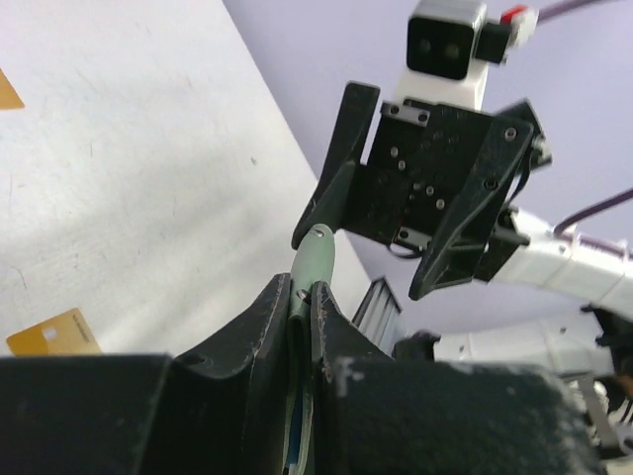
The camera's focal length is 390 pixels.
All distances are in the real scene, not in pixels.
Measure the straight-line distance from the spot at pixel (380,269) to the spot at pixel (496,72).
0.433 m
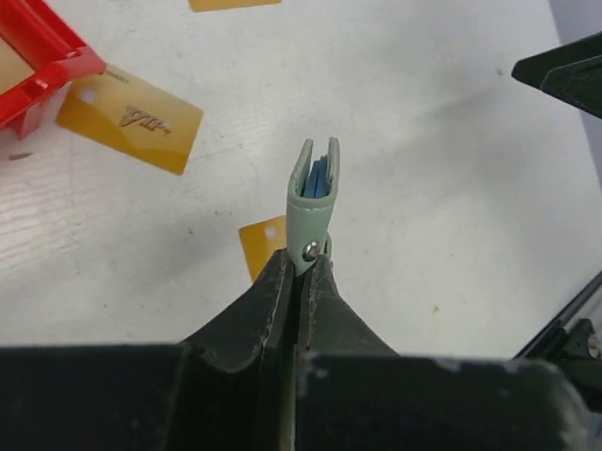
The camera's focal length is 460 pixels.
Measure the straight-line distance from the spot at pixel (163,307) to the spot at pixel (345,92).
0.245 m
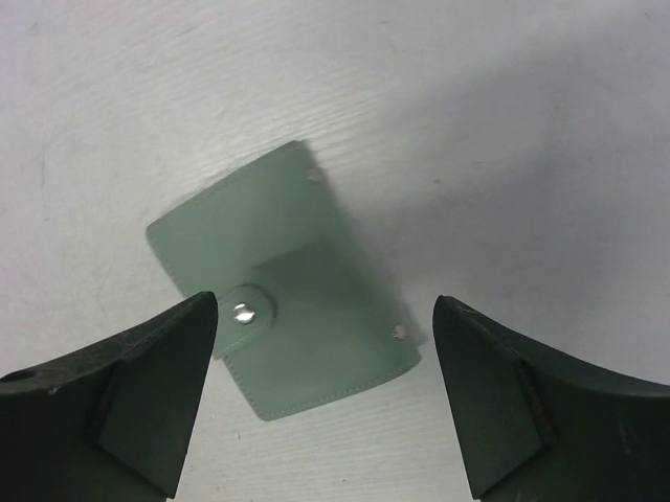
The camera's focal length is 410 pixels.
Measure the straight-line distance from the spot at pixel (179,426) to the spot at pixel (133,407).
0.031 m
